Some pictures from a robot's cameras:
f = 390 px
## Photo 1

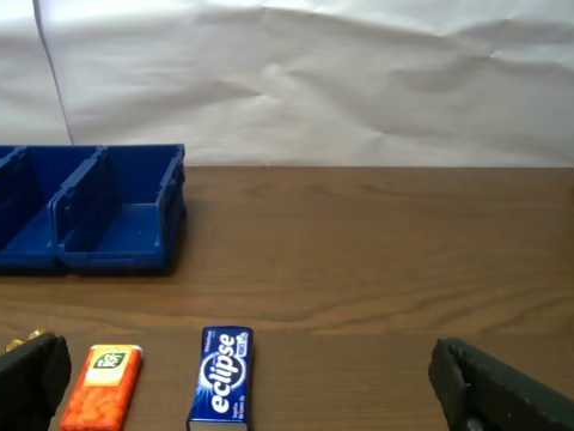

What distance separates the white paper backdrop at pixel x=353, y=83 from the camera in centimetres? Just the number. 56.8
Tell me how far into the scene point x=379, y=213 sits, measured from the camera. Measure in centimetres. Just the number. 50.6
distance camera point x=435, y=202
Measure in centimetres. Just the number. 53.5
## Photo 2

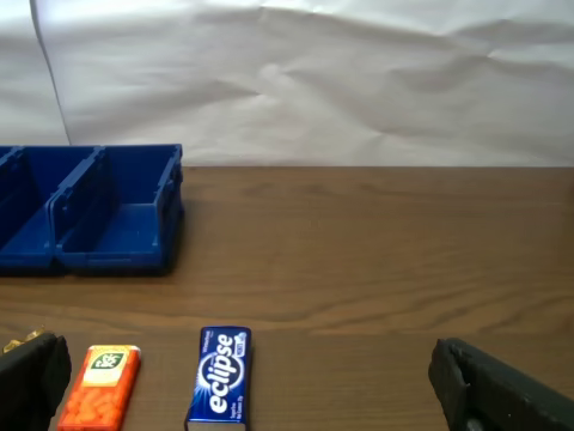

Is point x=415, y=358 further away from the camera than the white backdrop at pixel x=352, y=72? No.
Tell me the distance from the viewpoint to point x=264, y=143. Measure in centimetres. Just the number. 60.1
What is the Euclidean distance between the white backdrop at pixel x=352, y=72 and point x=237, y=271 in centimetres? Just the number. 33.8
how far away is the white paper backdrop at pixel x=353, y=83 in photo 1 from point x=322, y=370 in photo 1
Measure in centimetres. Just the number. 41.4
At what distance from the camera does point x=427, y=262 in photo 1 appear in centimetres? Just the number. 41.9
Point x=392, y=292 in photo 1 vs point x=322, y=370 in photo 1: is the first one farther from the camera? Yes.
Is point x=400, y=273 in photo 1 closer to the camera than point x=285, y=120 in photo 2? Yes.
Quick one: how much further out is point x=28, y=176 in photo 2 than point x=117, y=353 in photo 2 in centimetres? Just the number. 17.3
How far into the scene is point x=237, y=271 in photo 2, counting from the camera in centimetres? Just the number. 39.2
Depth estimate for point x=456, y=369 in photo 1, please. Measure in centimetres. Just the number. 9.1
